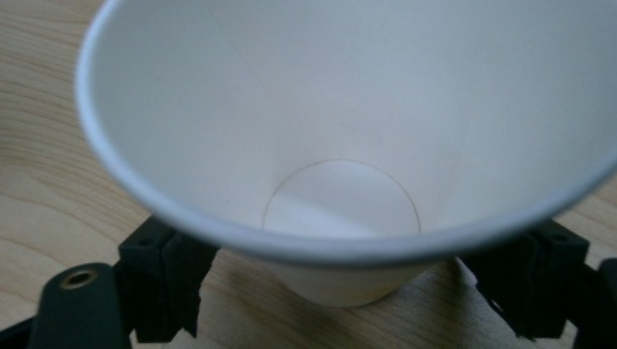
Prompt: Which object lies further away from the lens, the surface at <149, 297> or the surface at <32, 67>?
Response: The surface at <32, 67>.

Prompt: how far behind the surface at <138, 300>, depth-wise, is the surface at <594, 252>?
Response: Around 1.5 inches.

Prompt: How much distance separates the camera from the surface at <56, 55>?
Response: Around 7.2 inches.

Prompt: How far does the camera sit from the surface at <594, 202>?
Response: Around 4.3 inches.

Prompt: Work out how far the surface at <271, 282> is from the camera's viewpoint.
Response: Around 4.1 inches.

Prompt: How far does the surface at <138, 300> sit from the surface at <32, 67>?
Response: Around 7.5 inches.

